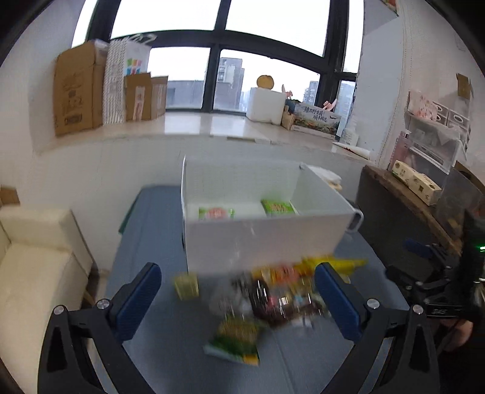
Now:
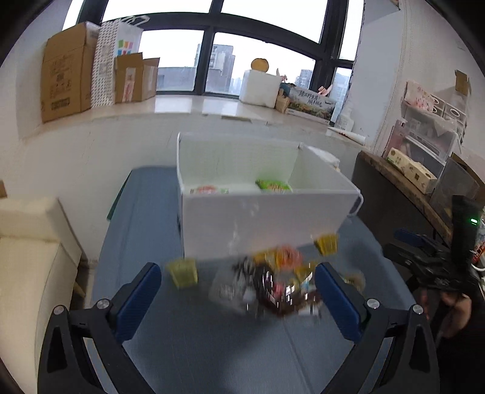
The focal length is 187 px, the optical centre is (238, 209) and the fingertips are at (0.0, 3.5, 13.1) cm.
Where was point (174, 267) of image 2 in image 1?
[178, 280]
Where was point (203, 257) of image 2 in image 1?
[205, 272]
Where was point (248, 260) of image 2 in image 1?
[245, 276]
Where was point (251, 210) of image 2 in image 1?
[251, 230]
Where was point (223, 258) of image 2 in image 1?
[223, 273]
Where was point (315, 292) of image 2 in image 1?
[307, 305]
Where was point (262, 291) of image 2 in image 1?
[257, 304]
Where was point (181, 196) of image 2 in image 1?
[183, 220]
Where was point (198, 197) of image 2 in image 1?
[201, 221]
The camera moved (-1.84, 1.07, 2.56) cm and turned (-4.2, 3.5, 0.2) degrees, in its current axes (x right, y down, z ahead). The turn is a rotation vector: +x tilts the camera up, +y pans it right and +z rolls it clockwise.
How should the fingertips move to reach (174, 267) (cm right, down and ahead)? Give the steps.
Same point in image 1: (178, 280)
Lens distortion: small
Corrected for the turn = (178, 280) rotated by (4.2, -3.5, -0.2) degrees = (167, 266)
Parallax in x = 167 - 174 = -7 px, too small to triangulate
Depth by eye ≈ 21.1 cm
Right of the camera ≈ -7.8 cm
Down from the camera ≈ 7.0 cm
From the fingertips = (right, down, depth) - fingertips = (-7.8, 7.0, 21.1) - (0.0, 3.5, 13.1) = (-7.8, 3.5, 8.0) cm
Between the fingers? no
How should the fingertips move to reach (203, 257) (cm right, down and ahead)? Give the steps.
Same point in image 1: (205, 272)
Lens distortion: small
Corrected for the turn = (205, 272) rotated by (4.2, -3.5, -0.2) degrees = (194, 258)
Parallax in x = 194 - 203 = -9 px, too small to triangulate
Depth by eye ≈ 25.8 cm
Right of the camera ≈ -5.1 cm
Down from the camera ≈ 6.9 cm
From the fingertips = (right, down, depth) - fingertips = (-5.1, 6.9, 25.8) - (0.0, 3.5, 13.1) = (-5.1, 3.4, 12.7) cm
Between the fingers? no
